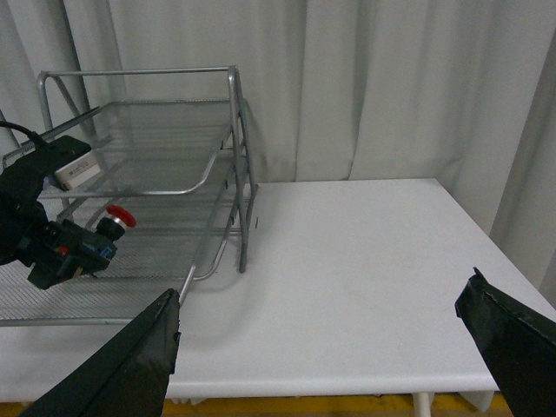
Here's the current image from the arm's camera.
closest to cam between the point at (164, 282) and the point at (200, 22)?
the point at (164, 282)
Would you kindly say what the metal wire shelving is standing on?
The metal wire shelving is standing on the white table.
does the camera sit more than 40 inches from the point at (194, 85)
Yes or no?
no
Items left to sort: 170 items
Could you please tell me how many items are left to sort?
170 items
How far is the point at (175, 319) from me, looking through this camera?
3.8 inches
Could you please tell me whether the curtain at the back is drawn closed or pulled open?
Drawn closed
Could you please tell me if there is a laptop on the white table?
No, there is no laptop on the white table.
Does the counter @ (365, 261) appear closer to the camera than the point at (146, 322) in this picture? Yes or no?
no
